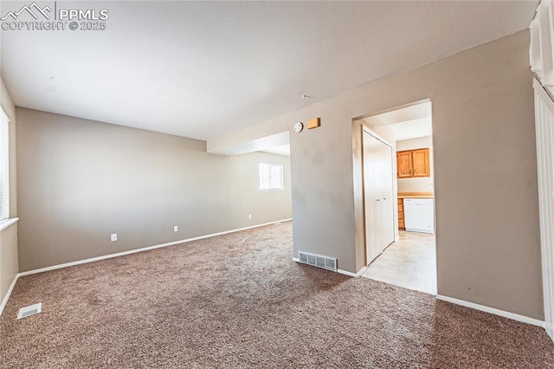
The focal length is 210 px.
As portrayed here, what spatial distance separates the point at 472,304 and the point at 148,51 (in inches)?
146

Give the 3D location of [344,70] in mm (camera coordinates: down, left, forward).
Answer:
(-1209, -721, 2242)

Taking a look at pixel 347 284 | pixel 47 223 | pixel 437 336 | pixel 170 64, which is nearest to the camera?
pixel 437 336

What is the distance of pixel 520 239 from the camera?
1.72m

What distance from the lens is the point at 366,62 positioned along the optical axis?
2107mm

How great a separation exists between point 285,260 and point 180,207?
2799mm

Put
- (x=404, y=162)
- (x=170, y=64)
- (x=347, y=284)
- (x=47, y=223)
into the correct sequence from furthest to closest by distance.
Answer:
(x=404, y=162) > (x=47, y=223) > (x=347, y=284) > (x=170, y=64)

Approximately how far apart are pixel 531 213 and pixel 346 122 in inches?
73.5

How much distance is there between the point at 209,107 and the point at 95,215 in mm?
2767

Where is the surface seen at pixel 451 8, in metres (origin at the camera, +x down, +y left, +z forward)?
(-1.23, -1.22, 1.48)

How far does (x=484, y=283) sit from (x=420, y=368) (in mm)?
1142

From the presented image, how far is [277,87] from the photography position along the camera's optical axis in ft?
8.46

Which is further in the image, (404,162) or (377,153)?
(404,162)

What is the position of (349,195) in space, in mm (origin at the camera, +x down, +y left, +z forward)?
(141, -939, 2742)

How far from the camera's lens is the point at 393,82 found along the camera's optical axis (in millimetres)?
2354

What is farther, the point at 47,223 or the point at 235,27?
the point at 47,223

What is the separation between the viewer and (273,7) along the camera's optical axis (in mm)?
1453

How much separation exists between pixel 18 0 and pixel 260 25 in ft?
5.24

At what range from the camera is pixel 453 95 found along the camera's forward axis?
2.03 metres

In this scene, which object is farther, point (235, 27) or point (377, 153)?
point (377, 153)

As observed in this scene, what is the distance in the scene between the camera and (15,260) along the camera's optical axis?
9.27 feet

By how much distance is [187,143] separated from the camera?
4945mm

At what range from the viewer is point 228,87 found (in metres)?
2.60
